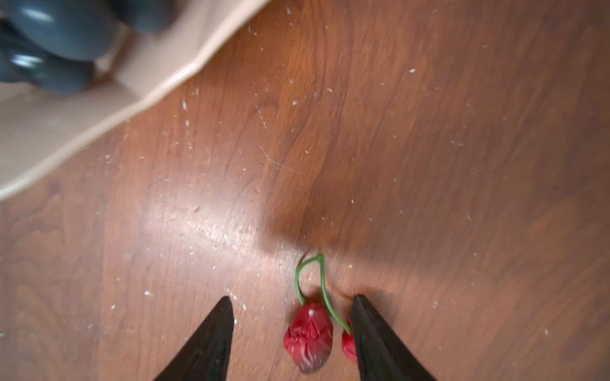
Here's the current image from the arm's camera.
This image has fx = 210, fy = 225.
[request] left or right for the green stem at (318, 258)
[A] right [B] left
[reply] [A] right
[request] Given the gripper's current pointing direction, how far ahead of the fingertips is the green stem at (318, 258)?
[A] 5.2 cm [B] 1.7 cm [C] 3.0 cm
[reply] [C] 3.0 cm
